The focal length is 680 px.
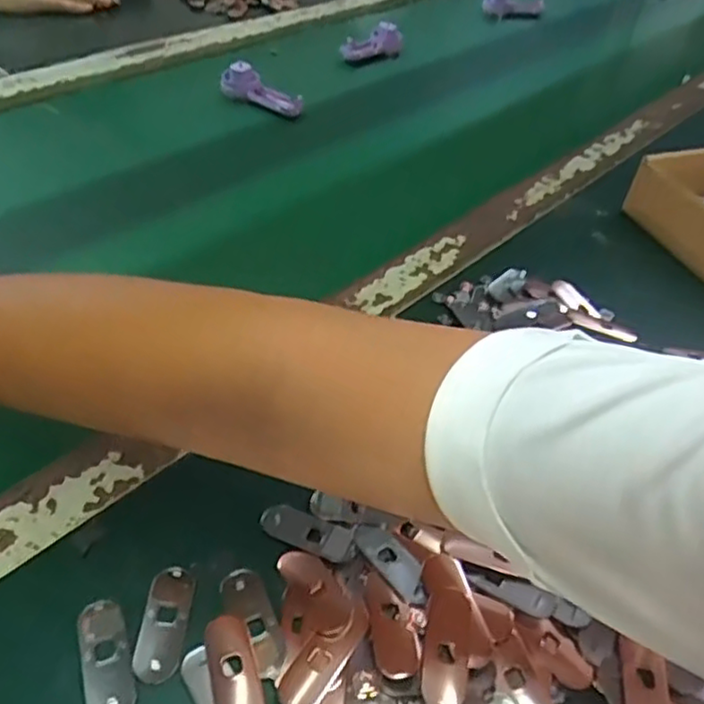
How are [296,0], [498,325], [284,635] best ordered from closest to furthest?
[284,635]
[498,325]
[296,0]

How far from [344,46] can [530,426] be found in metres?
0.703

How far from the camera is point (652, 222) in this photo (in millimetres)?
551

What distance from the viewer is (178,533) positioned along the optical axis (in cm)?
32.6

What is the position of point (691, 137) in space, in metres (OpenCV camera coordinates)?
(0.440, -0.279, 0.888)

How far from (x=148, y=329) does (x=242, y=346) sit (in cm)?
3.5

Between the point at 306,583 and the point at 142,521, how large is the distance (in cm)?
8.5

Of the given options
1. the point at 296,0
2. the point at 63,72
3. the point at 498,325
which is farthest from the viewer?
the point at 296,0

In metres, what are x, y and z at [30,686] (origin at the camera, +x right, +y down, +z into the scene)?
(-0.127, 0.132, 0.270)

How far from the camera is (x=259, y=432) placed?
245 millimetres

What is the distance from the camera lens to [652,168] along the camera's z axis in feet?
1.841

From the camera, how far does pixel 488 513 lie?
0.724ft

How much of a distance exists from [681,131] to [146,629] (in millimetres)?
849

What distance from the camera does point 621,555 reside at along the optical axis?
0.211 meters

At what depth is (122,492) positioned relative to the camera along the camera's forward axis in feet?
1.127

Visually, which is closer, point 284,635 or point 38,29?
point 284,635

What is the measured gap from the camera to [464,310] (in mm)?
472

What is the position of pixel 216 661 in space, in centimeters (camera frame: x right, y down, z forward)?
(-5.6, 12.8, 28.3)

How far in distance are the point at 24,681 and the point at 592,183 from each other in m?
0.584

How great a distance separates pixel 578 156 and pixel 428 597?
508 mm

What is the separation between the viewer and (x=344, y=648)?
287mm

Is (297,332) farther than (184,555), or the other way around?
(184,555)

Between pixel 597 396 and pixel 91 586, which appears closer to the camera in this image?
pixel 597 396
